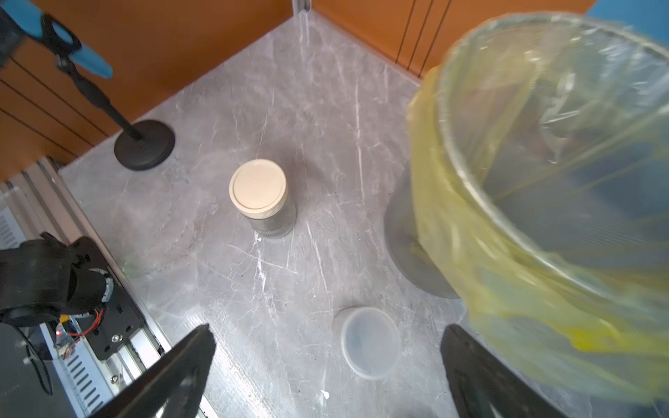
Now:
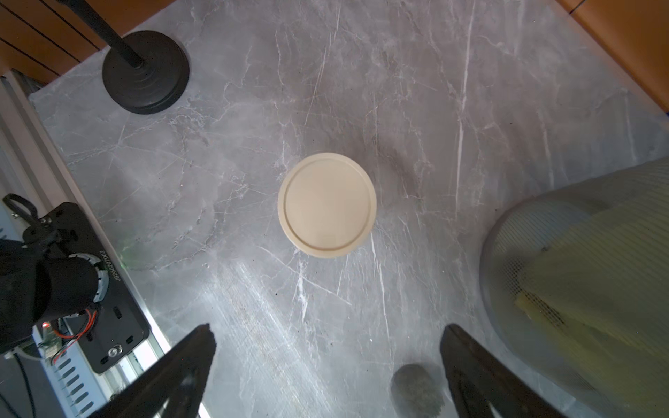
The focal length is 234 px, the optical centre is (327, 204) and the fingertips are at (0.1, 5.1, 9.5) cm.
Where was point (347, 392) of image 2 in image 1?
[300, 338]
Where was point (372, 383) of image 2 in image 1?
[319, 328]
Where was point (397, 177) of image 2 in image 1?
[321, 184]
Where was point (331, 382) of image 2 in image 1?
[287, 333]
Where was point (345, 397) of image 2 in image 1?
[299, 343]
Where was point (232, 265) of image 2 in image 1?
[208, 261]
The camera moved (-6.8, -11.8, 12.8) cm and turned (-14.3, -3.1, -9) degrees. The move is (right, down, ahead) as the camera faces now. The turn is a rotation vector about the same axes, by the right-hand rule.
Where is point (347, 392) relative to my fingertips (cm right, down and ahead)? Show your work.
In image 1: (300, 338)
Lens distortion: small
With the camera's turn undone = (300, 338) rotated by (14.3, 3.1, 9) degrees = (301, 264)
Parallax in y = 264 - 392 = -128 px
Pixels from centre = 264 - 204 = 60 px
Depth = (focal length * move down - pixels from centre * move ahead) / parallax = (234 * (-11.8) - 60 * 12.8) / (-128) = (-2761.2 - 768) / (-128) = -3529.2 / (-128) = 27.6 cm
Right of the camera ~ 2.4 cm
Down from the camera ~ 20.7 cm
From the fingertips = (right, down, depth) - fingertips = (2.4, 20.7, 27.6) - (0.1, 5.1, 9.5) = (2.3, 15.6, 18.1) cm
Would the fingertips close on that exact spot? no
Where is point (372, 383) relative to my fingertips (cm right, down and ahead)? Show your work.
In image 1: (319, 328)
Lens distortion: small
With the camera's turn undone = (319, 328) rotated by (14.3, 3.1, 9) degrees = (319, 259)
Parallax in y = 259 - 383 = -124 px
Pixels from centre = 259 - 204 = 55 px
Depth = (focal length * move down - pixels from centre * move ahead) / parallax = (234 * (-11.8) - 55 * 12.8) / (-124) = (-2761.2 - 704) / (-124) = -3465.2 / (-124) = 27.9 cm
Right of the camera ~ 5.4 cm
Down from the camera ~ 20.0 cm
From the fingertips = (right, down, depth) - fingertips = (5.4, 20.0, 27.9) - (0.1, 5.1, 9.5) = (5.3, 14.9, 18.4) cm
Would the fingertips close on that exact spot? no
